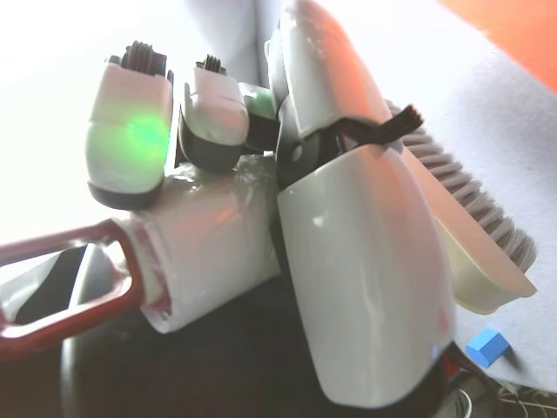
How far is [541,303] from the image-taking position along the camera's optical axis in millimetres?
242

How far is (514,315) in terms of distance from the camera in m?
0.279

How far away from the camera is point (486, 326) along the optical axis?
1.070 ft

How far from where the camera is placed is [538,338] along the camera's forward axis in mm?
264

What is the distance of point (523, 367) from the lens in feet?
0.985

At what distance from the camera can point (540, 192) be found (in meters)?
0.201

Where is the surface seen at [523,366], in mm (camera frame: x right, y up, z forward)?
(281, -164, 299)

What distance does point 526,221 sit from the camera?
8.73 inches

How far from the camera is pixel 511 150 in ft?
0.683

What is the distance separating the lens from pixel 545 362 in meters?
0.267
